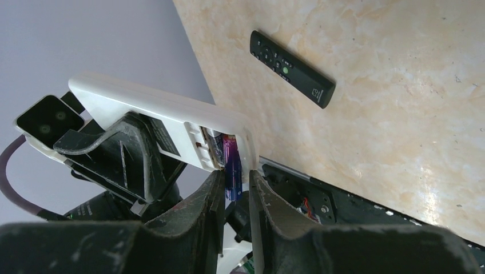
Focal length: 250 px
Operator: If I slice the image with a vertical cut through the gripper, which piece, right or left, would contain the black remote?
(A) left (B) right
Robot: (B) right
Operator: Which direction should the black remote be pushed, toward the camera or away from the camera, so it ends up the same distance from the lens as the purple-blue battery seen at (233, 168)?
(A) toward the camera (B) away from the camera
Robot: (A) toward the camera
